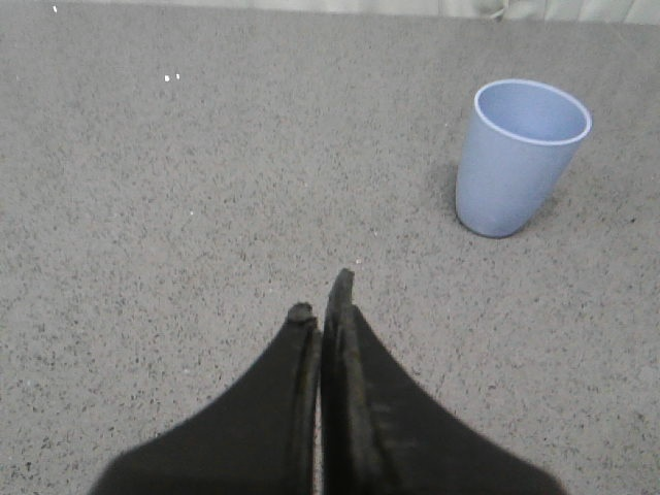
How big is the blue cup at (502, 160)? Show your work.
Real size ~ 12.0 cm
Edge pixels: (463, 223), (550, 85)
Size in pixels = sqrt((550 - 463)**2 + (223 - 85)**2) = 163 px
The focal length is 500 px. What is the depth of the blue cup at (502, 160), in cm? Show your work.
Depth = focal length * real size / size in pixels = 500 * 12.0 / 163 = 36.8 cm
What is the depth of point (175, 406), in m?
0.298
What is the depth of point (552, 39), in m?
0.661
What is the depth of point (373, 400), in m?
0.079
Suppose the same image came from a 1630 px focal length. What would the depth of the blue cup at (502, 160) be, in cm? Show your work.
Depth = focal length * real size / size in pixels = 1630 * 12.0 / 163 = 120.0 cm
